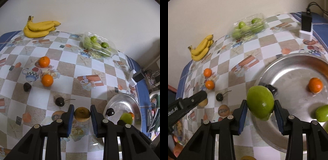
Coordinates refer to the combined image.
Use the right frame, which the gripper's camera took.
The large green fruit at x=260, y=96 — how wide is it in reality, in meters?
Width-wise, the large green fruit at x=260, y=96 comes in at 0.038m.

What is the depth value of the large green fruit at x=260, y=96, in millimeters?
From the lens, the large green fruit at x=260, y=96 is about 104mm away.

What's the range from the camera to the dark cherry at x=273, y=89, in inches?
The range from the camera to the dark cherry at x=273, y=89 is 7.3in.

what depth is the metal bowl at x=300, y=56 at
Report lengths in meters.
The z-distance from the camera to the metal bowl at x=300, y=56 is 0.184m.

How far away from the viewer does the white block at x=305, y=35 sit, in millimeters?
The depth of the white block at x=305, y=35 is 219mm.

